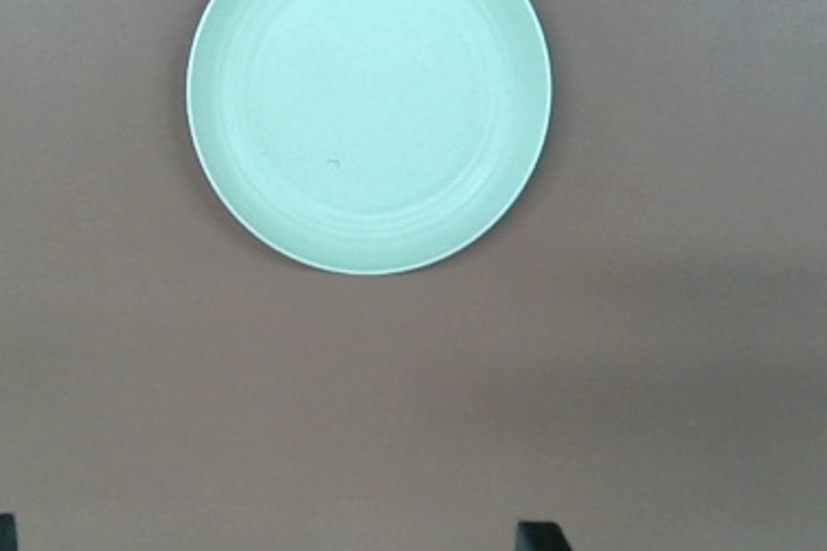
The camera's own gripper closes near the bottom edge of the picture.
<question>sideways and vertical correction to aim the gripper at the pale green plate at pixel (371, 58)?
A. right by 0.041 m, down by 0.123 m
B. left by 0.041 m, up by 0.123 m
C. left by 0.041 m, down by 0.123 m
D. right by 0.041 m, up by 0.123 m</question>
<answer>D</answer>
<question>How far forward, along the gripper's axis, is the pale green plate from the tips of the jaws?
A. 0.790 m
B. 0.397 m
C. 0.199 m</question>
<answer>B</answer>
